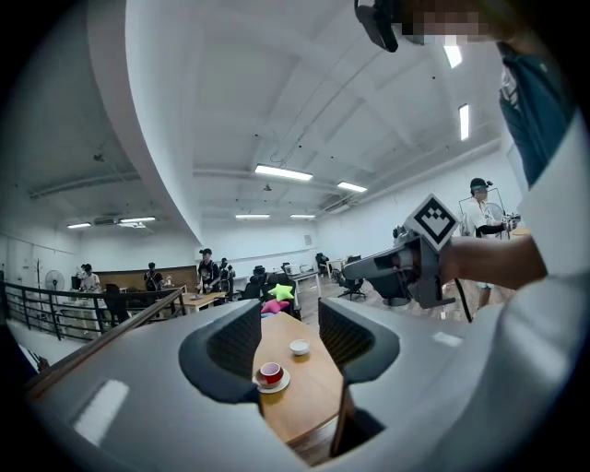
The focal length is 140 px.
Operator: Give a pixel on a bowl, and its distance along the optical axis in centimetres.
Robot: (299, 348), 58 cm
